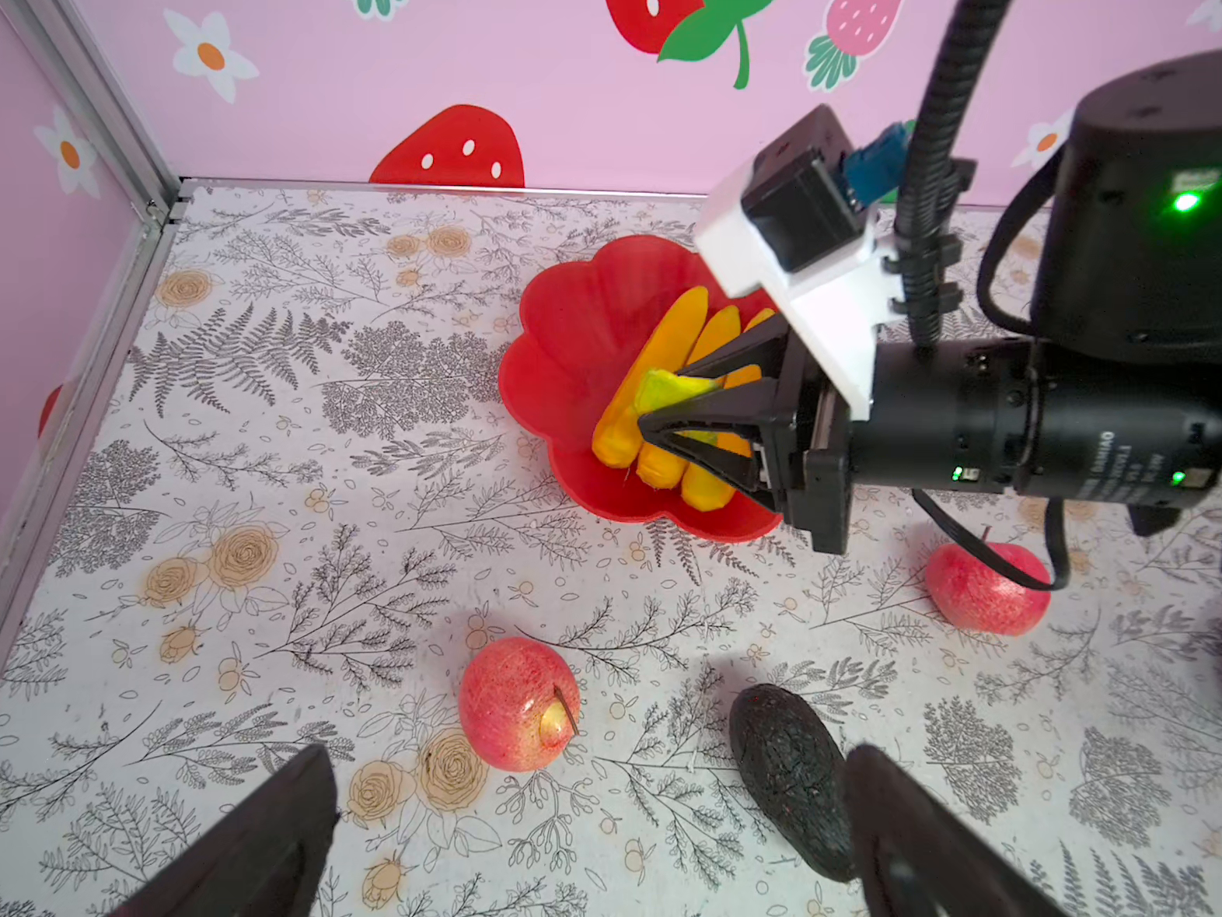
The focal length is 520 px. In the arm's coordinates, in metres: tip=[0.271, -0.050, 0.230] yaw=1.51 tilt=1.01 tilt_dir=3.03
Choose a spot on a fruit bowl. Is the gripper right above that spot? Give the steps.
Fruit bowl: pixel (571, 341)
Going straight down, the gripper lands at: (559, 801)
Gap right in the image ≈ 0.001 m
Gap up in the image ≈ 0.292 m
Image right, in the arm's axes = (cos(yaw), sin(yaw)) = (cos(1.51), sin(1.51)) = (0.061, 0.998)
Image up, in the arm's axes = (-sin(yaw), cos(yaw)) = (-0.998, 0.061)
Move = gap right × image right + gap up × image up = 0.001 × (0.061, 0.998) + 0.292 × (-0.998, 0.061) = (-0.291, 0.019) m
Target = tip + move = (0.271, -0.050) + (-0.291, 0.019) = (-0.020, -0.031) m
Length of the move = √((-0.291)² + 0.019²) = 0.292 m
Lined up (within 0.02 m)? 0.292 ≥ 0.02, so no
